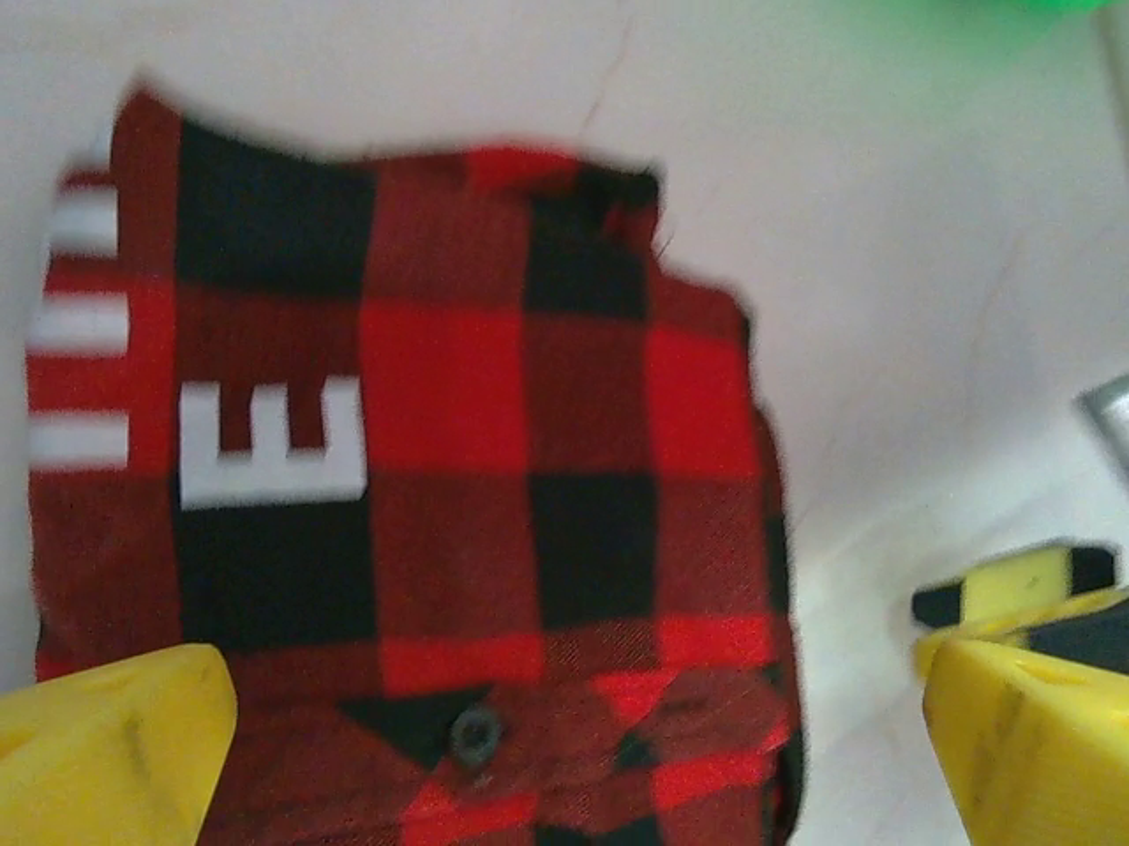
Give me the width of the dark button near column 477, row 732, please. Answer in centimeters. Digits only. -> 1.2
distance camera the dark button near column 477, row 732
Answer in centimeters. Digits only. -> 15.7
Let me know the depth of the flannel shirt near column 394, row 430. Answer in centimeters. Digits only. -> 15.9
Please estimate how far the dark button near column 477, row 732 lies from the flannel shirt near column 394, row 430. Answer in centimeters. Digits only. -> 7.1
